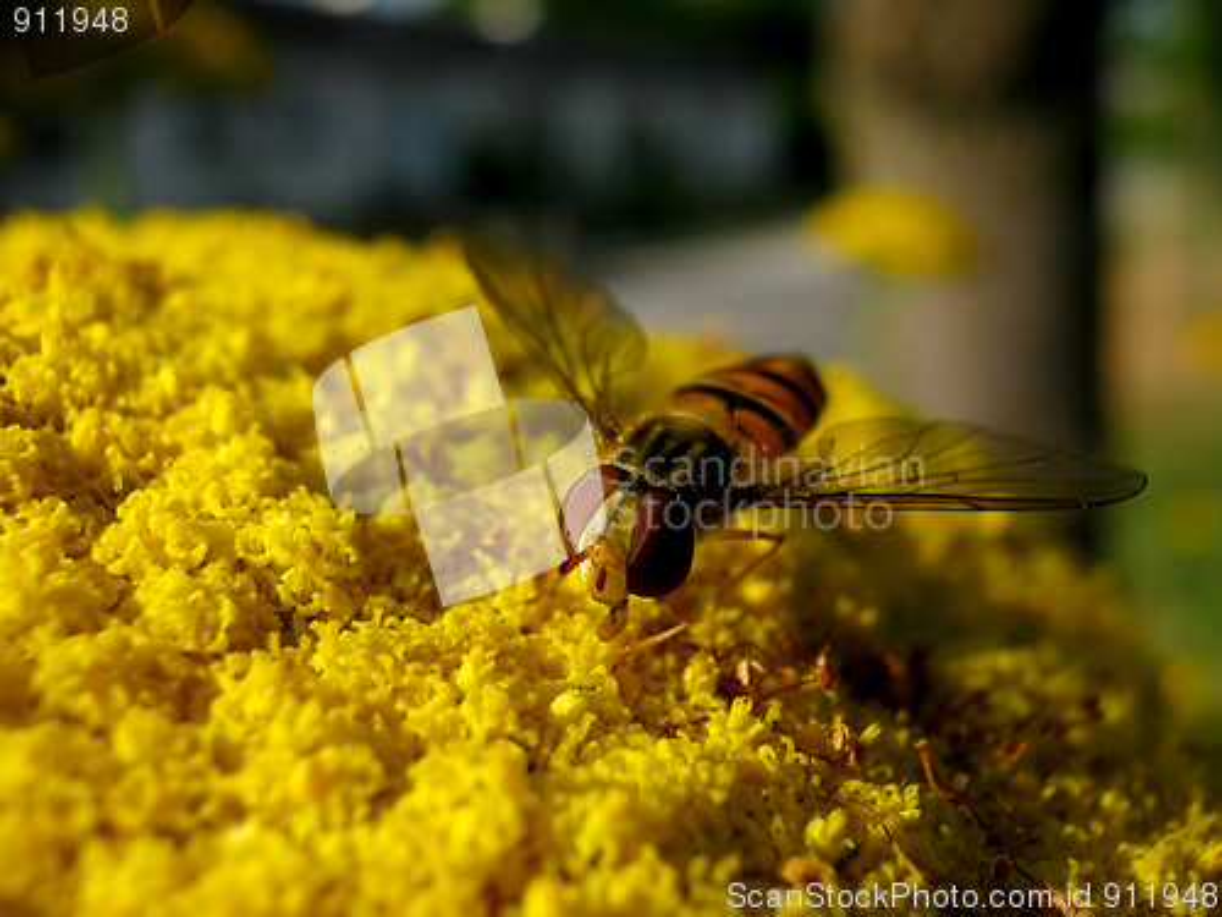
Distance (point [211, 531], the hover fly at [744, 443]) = 13 mm
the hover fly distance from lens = 40 mm
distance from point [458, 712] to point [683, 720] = 5 mm
